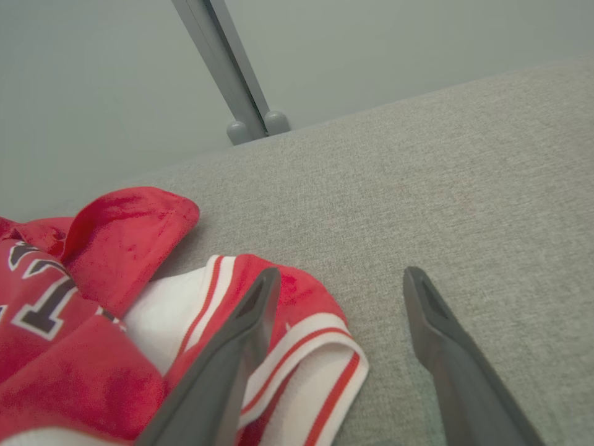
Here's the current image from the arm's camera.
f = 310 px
Input: What's the camera depth reading for the spot at pixel (348,323)? (in cm) Reply in plain English.
Output: Looks like 11.2 centimetres.
Input: What's the camera depth reading for the spot at pixel (525,126)? (in cm) Reply in plain English.
Output: Looks like 16.0 centimetres.
Input: What's the camera depth reading for the spot at pixel (290,350)? (in cm) Reply in plain English.
Output: Looks like 10.0 centimetres.
Input: What's the camera depth reading for the spot at pixel (463,124)? (in cm) Reply in plain English.
Output: Looks like 17.9 centimetres.
Input: What's the camera depth reading for the spot at pixel (317,240)? (in cm) Reply in plain English.
Output: Looks like 14.7 centimetres.
